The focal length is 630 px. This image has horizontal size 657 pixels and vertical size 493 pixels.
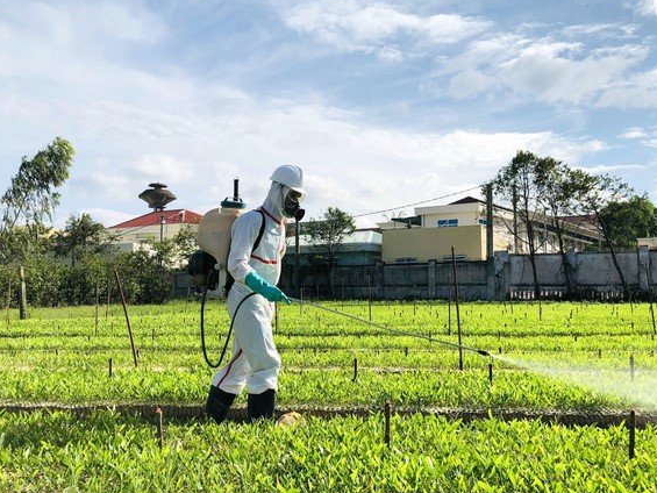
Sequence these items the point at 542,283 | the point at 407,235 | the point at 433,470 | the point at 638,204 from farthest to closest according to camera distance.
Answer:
the point at 638,204 → the point at 407,235 → the point at 542,283 → the point at 433,470

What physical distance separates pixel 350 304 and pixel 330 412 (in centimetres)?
1991

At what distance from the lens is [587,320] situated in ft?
52.5

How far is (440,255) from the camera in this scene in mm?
35419

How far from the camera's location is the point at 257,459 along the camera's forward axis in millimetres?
3821

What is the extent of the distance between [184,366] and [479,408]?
451cm

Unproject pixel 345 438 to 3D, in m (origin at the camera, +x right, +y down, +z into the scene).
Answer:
(0.12, 1.27, 4.12)

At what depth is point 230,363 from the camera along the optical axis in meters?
5.11

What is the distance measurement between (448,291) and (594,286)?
6.49 metres

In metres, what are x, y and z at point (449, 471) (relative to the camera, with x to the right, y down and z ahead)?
(0.68, 1.26, 3.47)

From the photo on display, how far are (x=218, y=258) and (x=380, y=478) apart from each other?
2535 mm

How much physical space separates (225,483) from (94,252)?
32.2 m

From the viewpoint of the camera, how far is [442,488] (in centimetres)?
323

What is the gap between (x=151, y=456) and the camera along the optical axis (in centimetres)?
378

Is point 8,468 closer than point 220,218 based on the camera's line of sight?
Yes

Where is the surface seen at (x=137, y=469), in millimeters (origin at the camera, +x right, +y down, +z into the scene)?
(-1071, 1253, 3555)

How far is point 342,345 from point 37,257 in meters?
23.9

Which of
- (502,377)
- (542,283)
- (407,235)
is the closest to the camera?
(502,377)

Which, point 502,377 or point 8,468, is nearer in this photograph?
point 8,468

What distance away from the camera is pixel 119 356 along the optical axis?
389 inches

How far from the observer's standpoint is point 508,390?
18.9ft

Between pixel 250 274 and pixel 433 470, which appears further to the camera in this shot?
pixel 250 274

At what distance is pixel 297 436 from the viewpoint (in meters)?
4.23
